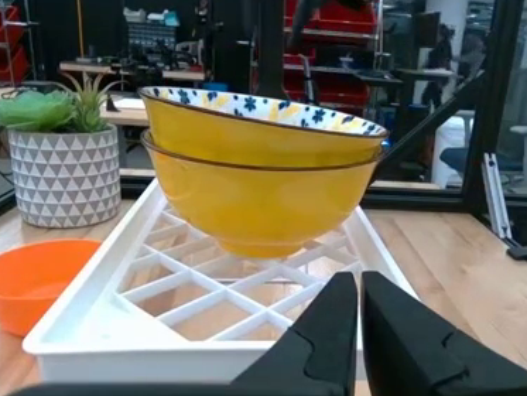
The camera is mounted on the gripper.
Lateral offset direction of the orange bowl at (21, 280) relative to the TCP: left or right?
left
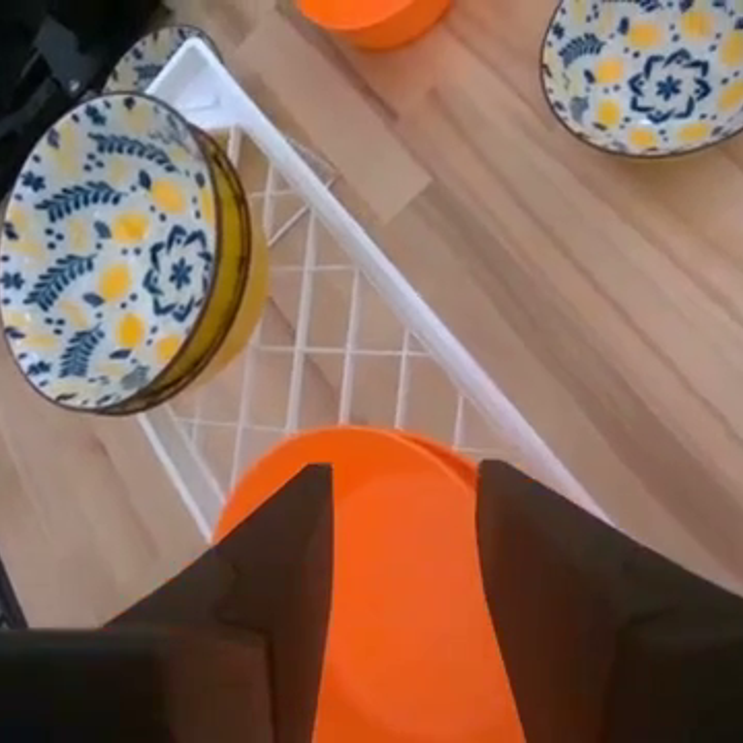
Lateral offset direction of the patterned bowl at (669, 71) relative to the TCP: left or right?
right
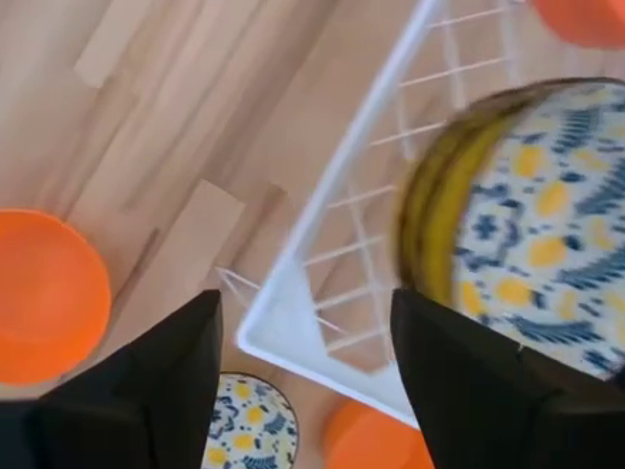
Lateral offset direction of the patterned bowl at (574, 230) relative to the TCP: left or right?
right
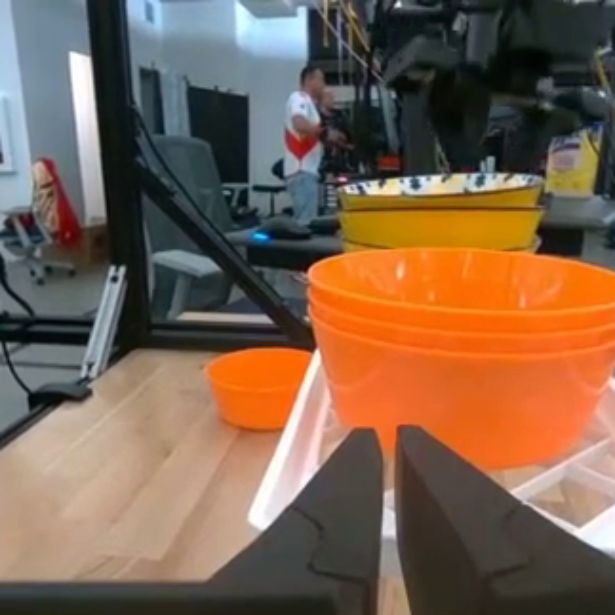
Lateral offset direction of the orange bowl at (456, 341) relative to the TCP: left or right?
right
